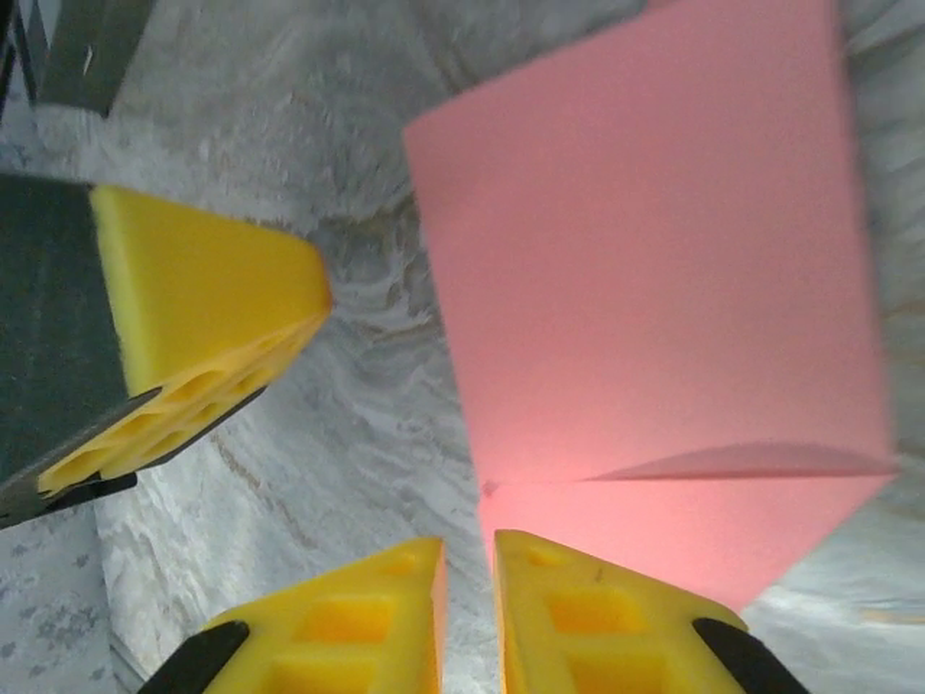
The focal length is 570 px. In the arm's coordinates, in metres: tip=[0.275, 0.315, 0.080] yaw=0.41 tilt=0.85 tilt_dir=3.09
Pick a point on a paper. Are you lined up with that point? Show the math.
Paper: at (640, 201)
Where the gripper would land if lowered straight down: (655, 470)
Offset right in the picture: about -0.003 m
Offset up in the picture: about 0.065 m
Picture right, in the arm's axes = (cos(yaw), sin(yaw)) = (cos(0.41), sin(0.41)) = (0.917, 0.399)
Picture up, in the arm's axes = (-sin(yaw), cos(yaw)) = (-0.399, 0.917)
Move = offset right * picture right + offset up * picture up = -0.003 * (0.917, 0.399) + 0.065 * (-0.399, 0.917) = (-0.029, 0.058) m
New position = tip + move = (0.275, 0.315) + (-0.029, 0.058) = (0.246, 0.373) m
Distance to move = sqrt((-0.029)^2 + 0.058^2) = 0.065 m
Lined up (within 0.02 m)? 0.065 >= 0.02, so no
